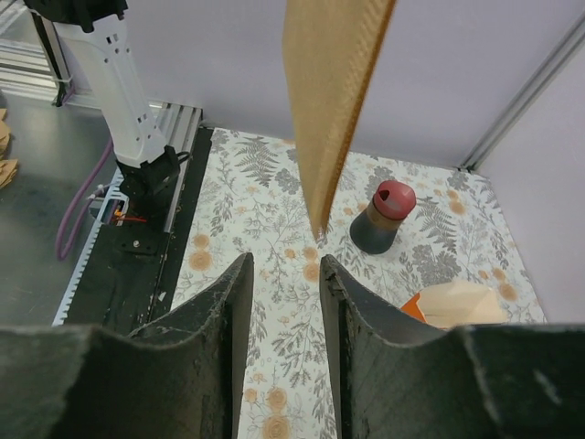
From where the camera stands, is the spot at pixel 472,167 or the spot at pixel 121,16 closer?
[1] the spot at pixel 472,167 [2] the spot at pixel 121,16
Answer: [2] the spot at pixel 121,16
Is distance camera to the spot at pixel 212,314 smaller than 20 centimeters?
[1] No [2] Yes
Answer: [2] Yes
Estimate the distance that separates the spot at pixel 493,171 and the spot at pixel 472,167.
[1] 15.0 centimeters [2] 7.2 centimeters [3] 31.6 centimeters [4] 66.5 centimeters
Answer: [2] 7.2 centimeters
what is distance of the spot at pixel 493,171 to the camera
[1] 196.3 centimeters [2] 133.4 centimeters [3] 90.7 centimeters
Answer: [3] 90.7 centimeters
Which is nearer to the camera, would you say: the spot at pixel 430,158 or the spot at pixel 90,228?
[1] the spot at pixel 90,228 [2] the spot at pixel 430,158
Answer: [1] the spot at pixel 90,228
